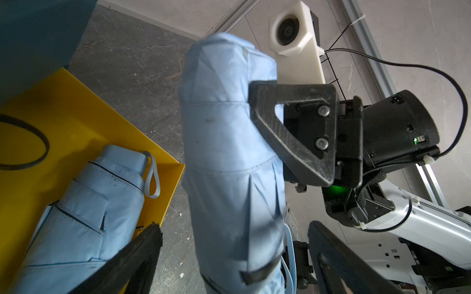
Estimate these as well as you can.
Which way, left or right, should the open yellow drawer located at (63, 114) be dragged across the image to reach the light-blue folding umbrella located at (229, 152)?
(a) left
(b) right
(b) right

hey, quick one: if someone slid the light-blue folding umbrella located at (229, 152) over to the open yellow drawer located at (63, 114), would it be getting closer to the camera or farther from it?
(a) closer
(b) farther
(b) farther

